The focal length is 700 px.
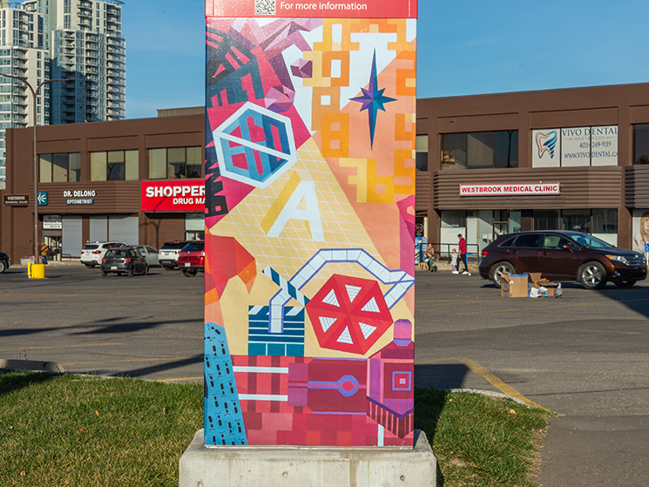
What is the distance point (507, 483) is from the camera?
4.46m

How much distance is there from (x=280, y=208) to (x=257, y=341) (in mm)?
747

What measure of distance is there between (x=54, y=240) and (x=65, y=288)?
3553 cm

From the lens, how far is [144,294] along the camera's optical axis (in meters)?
21.5

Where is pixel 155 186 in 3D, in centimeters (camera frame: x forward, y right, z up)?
(5305, -1278, 428)

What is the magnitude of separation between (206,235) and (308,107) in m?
0.92

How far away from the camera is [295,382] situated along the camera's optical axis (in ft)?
12.7

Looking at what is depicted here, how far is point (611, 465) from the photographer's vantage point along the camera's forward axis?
4901mm

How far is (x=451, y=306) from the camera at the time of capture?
1703 cm

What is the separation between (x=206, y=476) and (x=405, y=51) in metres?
2.54

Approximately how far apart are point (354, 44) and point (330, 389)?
1.90 meters

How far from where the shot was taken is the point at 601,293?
64.6ft

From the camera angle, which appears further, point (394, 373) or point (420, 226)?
point (420, 226)

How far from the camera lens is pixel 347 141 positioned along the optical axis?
3870 mm

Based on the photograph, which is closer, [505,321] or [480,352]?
[480,352]

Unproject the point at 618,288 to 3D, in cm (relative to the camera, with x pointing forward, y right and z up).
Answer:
(2109, 876, -135)

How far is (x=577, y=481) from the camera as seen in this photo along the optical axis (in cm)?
461

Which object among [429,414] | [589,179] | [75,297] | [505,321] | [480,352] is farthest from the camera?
[589,179]

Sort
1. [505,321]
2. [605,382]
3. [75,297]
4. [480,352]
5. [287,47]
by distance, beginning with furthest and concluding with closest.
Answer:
1. [75,297]
2. [505,321]
3. [480,352]
4. [605,382]
5. [287,47]

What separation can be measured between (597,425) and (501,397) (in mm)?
987

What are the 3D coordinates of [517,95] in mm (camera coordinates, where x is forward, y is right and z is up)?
(42894, 11684, 8989)

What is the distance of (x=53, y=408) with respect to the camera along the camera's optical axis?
6.26 m

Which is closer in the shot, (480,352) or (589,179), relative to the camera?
(480,352)
